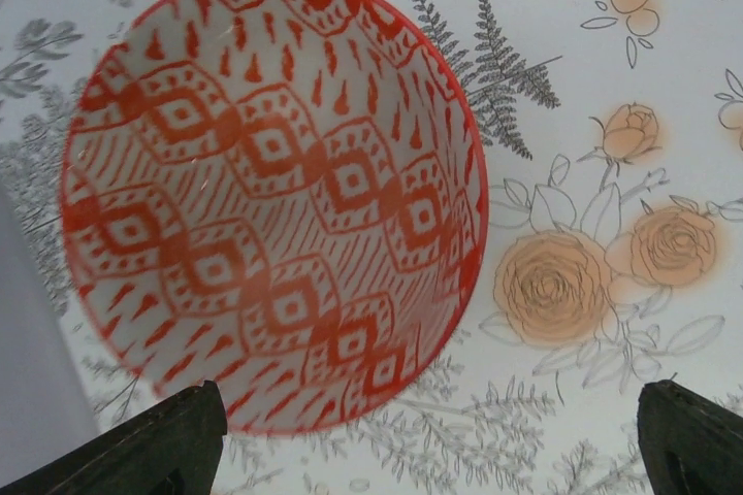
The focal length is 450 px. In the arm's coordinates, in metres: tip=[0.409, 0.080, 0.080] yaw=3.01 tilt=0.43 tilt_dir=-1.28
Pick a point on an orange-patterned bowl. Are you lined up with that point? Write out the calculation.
Orange-patterned bowl: pixel (273, 206)
Spot straight below the gripper: (463, 333)
Offset right in the image ≈ -0.067 m
Offset up in the image ≈ 0.047 m
Image right, in the arm's axes = (cos(yaw), sin(yaw)) = (cos(3.01), sin(3.01)) = (-0.991, 0.131)
Image up, in the arm's axes = (-sin(yaw), cos(yaw)) = (-0.131, -0.991)
Move = offset right × image right + offset up × image up = -0.067 × (-0.991, 0.131) + 0.047 × (-0.131, -0.991) = (0.060, -0.055) m
New position = tip + move = (0.409, 0.080) + (0.060, -0.055) = (0.469, 0.025) m
Length of the move = √(0.060² + (-0.055)²) = 0.081 m
Lined up (within 0.02 m)? 0.081 ≥ 0.02, so no
